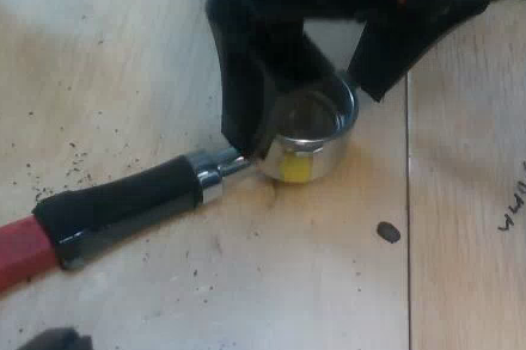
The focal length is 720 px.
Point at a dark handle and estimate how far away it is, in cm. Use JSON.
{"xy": [86, 221], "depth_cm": 32.0}
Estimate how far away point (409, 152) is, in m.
0.394
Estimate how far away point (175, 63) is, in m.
0.406
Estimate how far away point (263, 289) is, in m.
0.342
